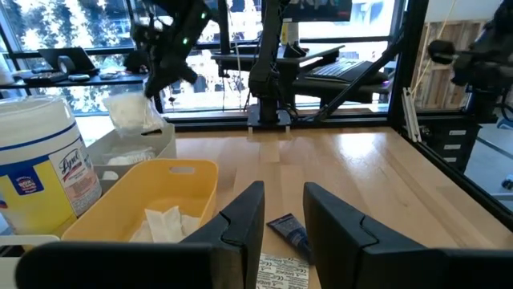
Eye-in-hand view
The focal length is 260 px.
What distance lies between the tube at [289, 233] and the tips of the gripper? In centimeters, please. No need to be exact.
29 centimetres

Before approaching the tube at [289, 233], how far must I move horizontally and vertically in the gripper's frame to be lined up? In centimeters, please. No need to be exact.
right: 3 centimetres, down: 19 centimetres

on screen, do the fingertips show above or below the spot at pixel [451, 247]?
above

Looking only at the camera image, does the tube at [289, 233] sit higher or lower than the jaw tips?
lower

